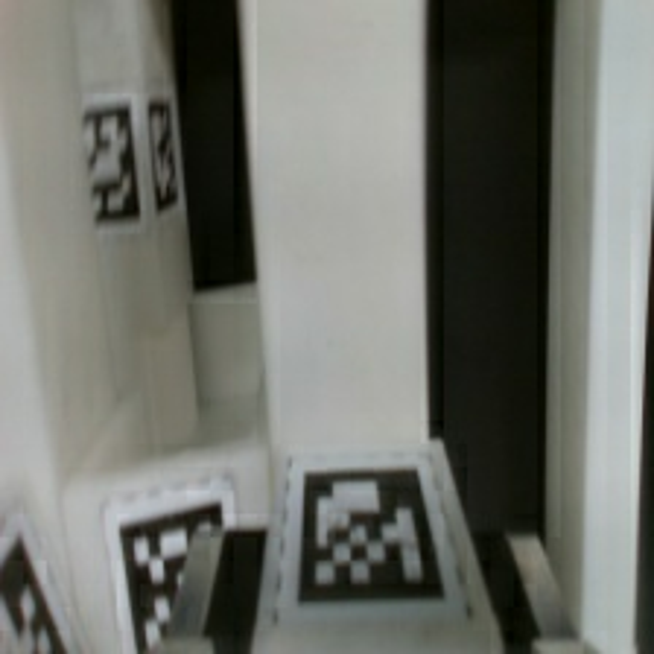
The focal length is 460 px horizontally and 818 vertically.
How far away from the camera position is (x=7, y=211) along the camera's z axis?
0.080 m

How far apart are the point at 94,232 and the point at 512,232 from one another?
152mm

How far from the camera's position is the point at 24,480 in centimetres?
8.7

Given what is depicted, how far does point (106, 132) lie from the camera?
0.149m

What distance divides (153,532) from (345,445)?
0.040 m

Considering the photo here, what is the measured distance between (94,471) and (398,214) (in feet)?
0.218

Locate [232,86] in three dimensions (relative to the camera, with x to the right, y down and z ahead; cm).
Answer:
(-3.8, -5.0, 17.5)

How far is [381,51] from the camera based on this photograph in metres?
0.078

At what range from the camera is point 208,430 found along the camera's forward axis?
0.174 m

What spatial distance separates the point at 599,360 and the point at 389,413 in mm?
113

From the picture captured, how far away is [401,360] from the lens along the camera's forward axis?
86 mm

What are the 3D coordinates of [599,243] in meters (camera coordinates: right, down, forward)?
(0.091, -0.015, 0.157)

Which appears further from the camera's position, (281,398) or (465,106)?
(465,106)

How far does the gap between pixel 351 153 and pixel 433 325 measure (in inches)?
4.79

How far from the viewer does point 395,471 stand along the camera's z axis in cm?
7.4

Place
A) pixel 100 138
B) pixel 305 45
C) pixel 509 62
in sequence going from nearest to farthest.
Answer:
pixel 305 45
pixel 100 138
pixel 509 62

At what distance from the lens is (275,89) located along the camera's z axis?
79 millimetres

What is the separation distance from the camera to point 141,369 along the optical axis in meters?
0.158

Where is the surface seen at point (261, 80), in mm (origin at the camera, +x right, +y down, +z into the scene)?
(-12, -23, 79)

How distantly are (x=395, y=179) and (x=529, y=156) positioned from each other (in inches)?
4.92

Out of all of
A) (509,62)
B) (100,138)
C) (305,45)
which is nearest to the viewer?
(305,45)

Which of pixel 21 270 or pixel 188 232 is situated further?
pixel 188 232

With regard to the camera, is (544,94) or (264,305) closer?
(264,305)
